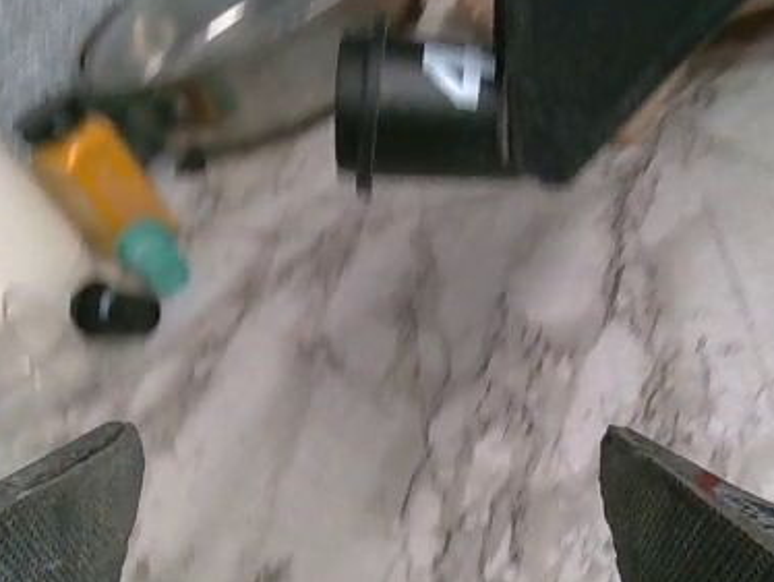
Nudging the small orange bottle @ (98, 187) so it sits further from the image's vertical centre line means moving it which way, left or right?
left
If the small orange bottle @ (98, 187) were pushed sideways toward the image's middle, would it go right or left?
right
